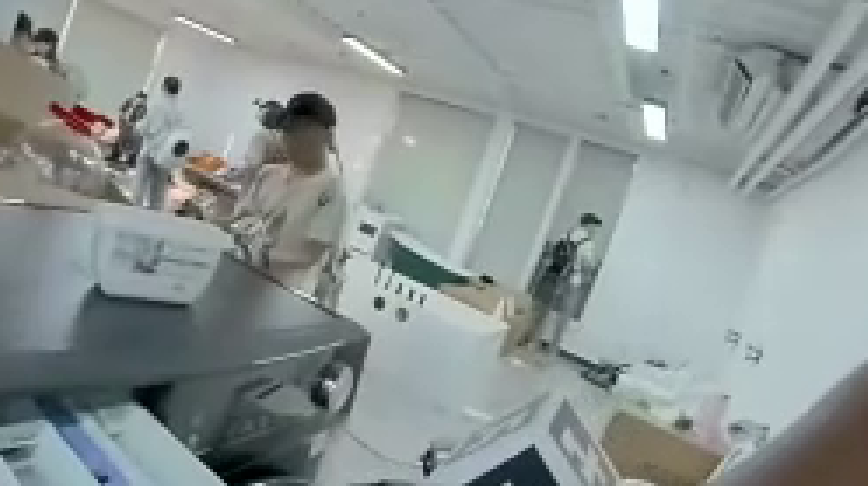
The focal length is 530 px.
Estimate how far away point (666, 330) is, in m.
4.140
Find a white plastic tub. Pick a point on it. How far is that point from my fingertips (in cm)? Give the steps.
Where the fingertips would meet: at (404, 457), depth ≈ 11.0 cm
White plastic tub: at (162, 260), depth ≈ 58.7 cm
Forward = object depth - fingertip depth = 58.7 - 11.0 = 47.7 cm
Right of the fingertips ≈ -24.6 cm
Down from the fingertips ≈ -0.1 cm
Straight-line distance = sqrt(forward^2 + right^2 + down^2) = sqrt(47.7^2 + (-24.6)^2 + (-0.1)^2) = 53.7 cm
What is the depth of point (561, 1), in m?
3.250
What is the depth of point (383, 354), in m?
3.595
